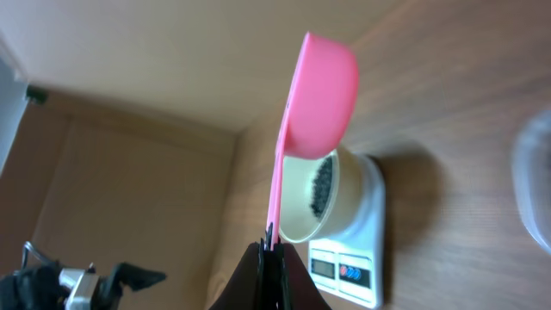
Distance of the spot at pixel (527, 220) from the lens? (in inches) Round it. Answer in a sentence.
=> The distance between the lens and the spot at pixel (527, 220) is 7 inches.
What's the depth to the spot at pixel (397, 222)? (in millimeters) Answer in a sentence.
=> The spot at pixel (397, 222) sits 366 millimeters from the camera.
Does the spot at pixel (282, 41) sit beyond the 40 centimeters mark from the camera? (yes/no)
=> Yes.
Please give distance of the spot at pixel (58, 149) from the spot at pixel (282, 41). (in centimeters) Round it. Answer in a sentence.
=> The 3D distance between the spot at pixel (58, 149) and the spot at pixel (282, 41) comes to 87 centimeters.
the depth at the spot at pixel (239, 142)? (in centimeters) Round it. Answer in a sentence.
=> The spot at pixel (239, 142) lies at roughly 113 centimeters from the camera.
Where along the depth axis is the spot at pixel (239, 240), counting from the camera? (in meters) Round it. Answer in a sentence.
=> In camera coordinates, the spot at pixel (239, 240) has a depth of 0.86 meters.
